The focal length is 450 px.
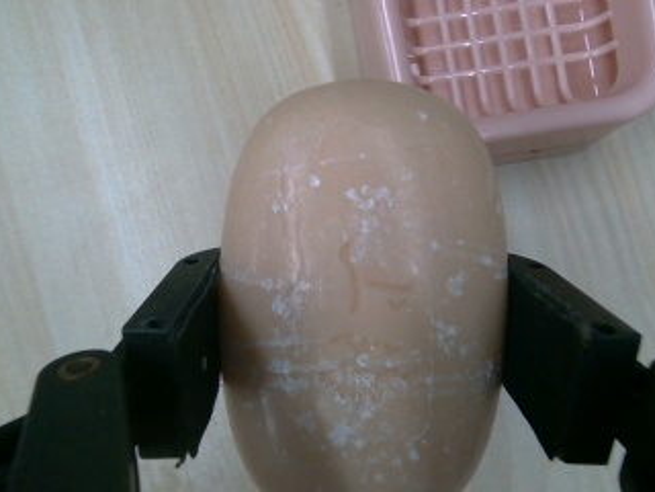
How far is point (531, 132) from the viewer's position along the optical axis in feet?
0.417

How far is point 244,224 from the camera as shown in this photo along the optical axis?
0.073 metres

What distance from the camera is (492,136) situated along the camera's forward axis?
4.97 inches

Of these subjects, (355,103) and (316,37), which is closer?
(355,103)

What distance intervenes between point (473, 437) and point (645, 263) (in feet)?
0.406

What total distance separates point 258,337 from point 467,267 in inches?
1.37

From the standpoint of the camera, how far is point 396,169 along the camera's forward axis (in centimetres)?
6.8

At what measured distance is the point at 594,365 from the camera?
6.4 centimetres

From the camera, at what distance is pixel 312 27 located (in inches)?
6.23

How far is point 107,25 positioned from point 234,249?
0.431ft

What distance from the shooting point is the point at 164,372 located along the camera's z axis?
0.206ft

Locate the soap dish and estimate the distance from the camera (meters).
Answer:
(643, 87), 0.127 meters

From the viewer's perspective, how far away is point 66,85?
0.155m

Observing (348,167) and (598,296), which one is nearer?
(348,167)

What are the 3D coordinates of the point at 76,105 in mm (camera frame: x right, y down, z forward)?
(-90, -50, 155)

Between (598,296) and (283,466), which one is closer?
(283,466)

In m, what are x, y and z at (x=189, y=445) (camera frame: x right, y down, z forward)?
(-0.022, 0.031, 0.069)

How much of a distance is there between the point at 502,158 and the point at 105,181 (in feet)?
0.452
